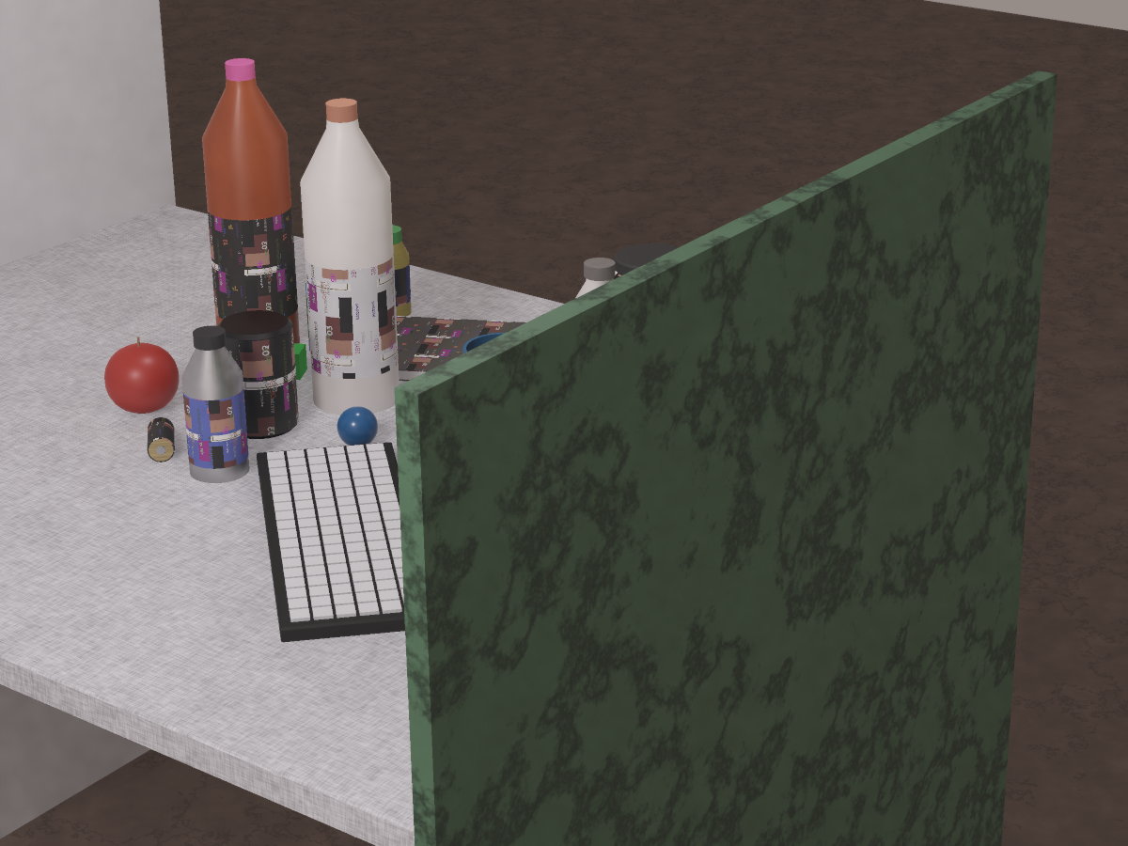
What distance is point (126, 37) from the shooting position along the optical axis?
2889mm

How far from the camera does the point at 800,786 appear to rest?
213.7 cm

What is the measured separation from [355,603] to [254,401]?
1.277 ft

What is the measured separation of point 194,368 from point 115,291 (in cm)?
54.8

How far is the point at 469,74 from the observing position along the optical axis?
633.6cm

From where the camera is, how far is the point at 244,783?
1808 millimetres

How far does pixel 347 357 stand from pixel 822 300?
0.59 meters

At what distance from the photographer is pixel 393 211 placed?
530.5 centimetres

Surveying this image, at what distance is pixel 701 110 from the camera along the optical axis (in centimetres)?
600.0

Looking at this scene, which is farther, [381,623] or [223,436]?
[223,436]

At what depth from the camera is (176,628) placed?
198.8 cm

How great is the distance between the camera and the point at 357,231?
7.597 feet

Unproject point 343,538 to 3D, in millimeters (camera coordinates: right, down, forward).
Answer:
(-195, 102, 2107)

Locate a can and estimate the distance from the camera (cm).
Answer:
(265, 369), 231.0 cm

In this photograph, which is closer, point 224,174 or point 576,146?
point 224,174

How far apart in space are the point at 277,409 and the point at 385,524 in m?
0.26

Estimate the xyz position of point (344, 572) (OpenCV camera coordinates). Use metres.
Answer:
(-0.188, 0.128, 2.041)
